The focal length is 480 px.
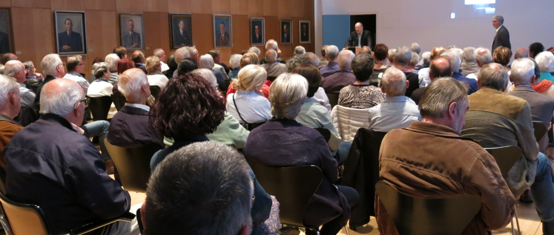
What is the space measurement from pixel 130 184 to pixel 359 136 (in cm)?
168

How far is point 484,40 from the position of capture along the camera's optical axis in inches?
536

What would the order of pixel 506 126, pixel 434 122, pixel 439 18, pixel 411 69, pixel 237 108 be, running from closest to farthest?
pixel 434 122
pixel 506 126
pixel 237 108
pixel 411 69
pixel 439 18

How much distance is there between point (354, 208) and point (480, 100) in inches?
47.7

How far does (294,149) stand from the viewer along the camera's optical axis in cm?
274

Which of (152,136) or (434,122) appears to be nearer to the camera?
(434,122)

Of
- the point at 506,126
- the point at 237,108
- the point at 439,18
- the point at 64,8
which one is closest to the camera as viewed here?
the point at 506,126

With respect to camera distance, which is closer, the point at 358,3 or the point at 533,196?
the point at 533,196

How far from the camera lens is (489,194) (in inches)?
86.7

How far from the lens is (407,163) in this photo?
2.40 meters

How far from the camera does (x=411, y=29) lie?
15.0 meters

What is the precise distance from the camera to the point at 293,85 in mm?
2957

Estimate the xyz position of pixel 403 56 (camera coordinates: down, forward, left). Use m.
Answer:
(-0.75, 5.87, -1.55)

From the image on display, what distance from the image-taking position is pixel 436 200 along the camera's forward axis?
228 centimetres

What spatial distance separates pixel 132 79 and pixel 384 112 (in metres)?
1.89

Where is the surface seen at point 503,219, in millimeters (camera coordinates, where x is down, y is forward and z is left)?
(483, 2281, -1079)

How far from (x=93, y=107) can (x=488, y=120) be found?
15.9 ft

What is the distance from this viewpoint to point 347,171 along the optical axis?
3.53 meters

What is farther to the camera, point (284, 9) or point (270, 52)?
point (284, 9)

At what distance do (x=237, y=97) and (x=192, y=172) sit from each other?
314 cm

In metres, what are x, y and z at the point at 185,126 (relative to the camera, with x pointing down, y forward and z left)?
(0.04, 2.20, 0.42)

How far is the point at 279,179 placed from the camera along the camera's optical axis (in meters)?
2.75

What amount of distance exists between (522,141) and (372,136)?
104cm
